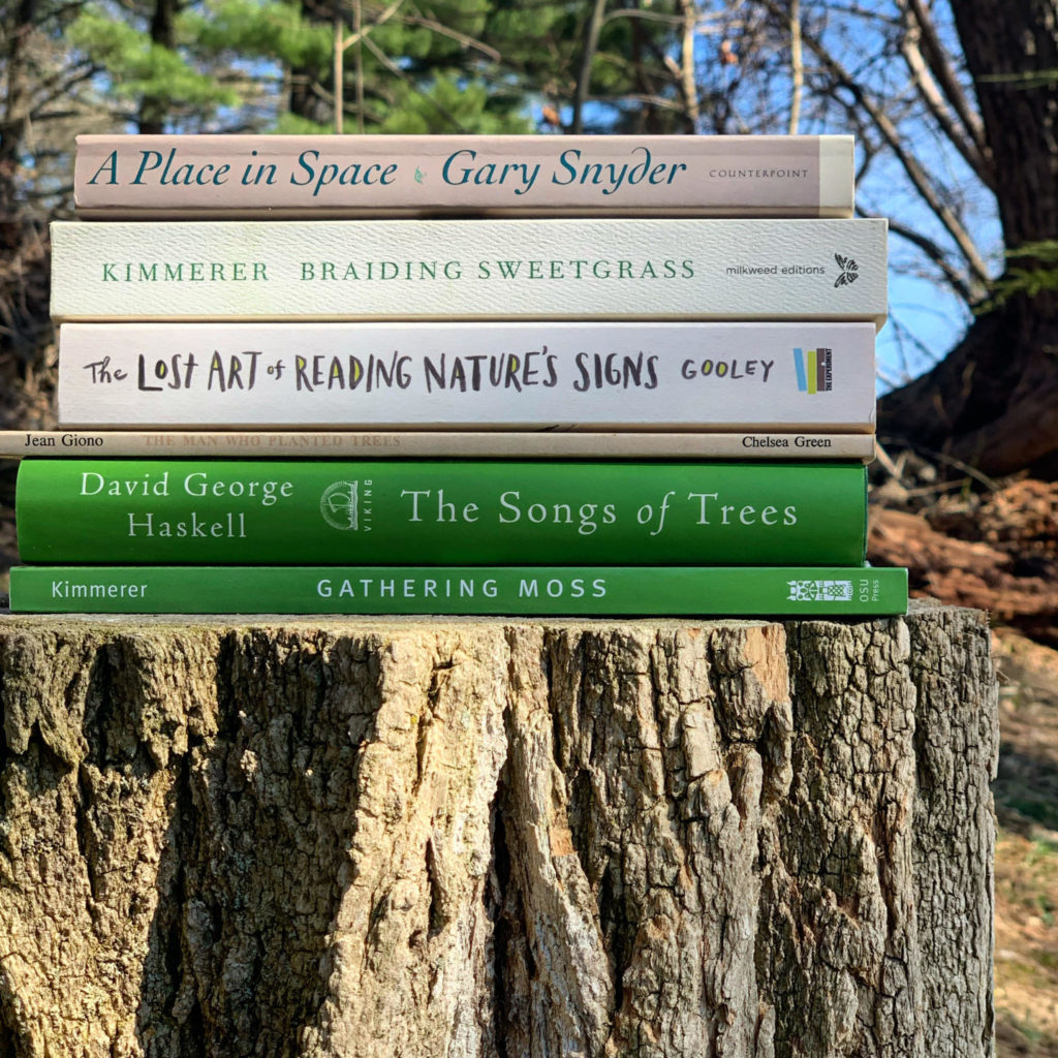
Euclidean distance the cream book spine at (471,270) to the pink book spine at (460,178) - 24 millimeters.
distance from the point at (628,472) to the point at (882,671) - 81 millimeters.
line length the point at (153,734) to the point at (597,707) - 108 millimeters.
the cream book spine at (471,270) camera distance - 397 millimeters.
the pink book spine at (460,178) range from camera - 398 millimeters.
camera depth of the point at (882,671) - 386 millimeters.
